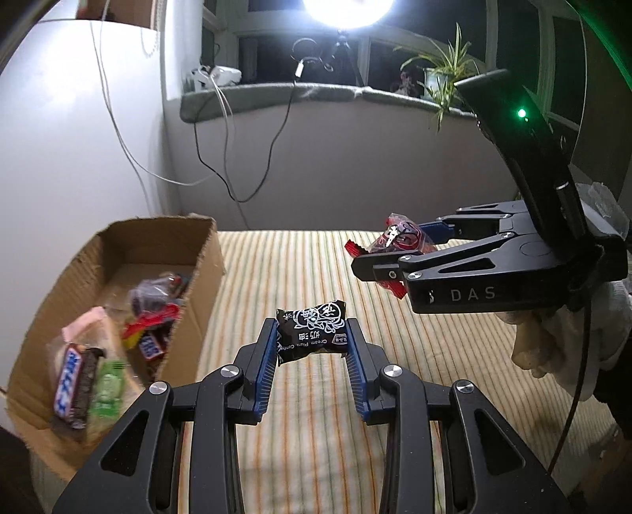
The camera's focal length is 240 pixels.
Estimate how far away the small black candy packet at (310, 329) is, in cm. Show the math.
Physical size ≈ 2.2 cm
Opposite edges: (307, 308), (314, 353)
Size in pixels = √((314 − 307)² + (353 − 308)²) = 46 px
Depth = focal length × physical size / size in pixels = 240 × 2.2 / 46 = 11.5 cm
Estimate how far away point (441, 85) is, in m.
0.44
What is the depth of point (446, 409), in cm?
5.9
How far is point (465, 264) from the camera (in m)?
0.09
